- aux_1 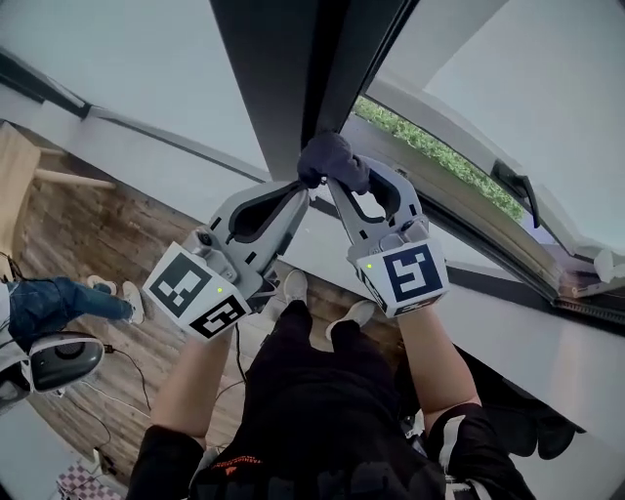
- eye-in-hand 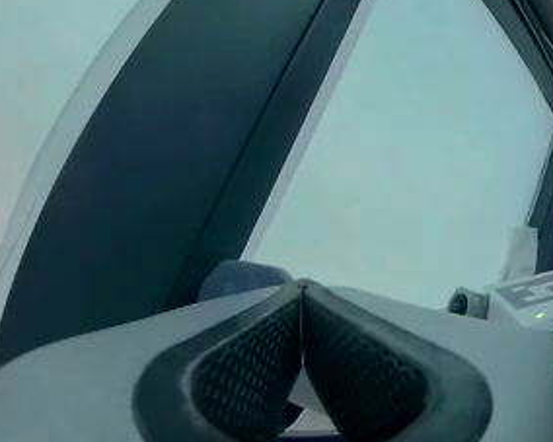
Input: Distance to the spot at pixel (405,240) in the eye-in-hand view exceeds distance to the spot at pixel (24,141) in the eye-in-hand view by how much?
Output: 24.7 centimeters
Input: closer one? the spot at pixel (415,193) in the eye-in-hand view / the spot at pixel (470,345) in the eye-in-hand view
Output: the spot at pixel (470,345) in the eye-in-hand view
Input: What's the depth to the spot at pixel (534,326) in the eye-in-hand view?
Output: 11.2 centimeters
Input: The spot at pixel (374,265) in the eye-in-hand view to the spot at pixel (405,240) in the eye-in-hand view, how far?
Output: 7.6 centimeters
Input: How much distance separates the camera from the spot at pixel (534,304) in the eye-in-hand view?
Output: 13.1 centimeters
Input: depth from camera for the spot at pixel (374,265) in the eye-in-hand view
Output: 49.9 centimeters
